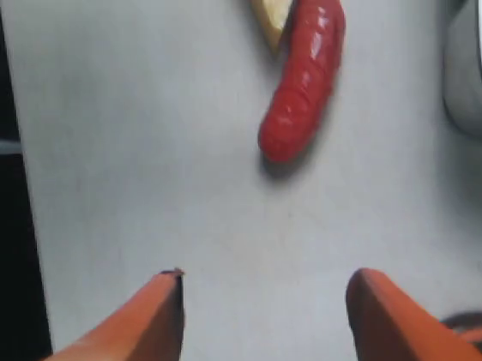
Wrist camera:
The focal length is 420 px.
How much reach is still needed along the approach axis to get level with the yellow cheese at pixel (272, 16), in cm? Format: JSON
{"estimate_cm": 12.4}
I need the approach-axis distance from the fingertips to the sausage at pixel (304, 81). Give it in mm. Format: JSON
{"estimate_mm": 111}
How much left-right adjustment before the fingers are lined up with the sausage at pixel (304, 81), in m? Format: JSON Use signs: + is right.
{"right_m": 0.017}
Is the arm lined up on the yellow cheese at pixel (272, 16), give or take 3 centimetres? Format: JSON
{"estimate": false}
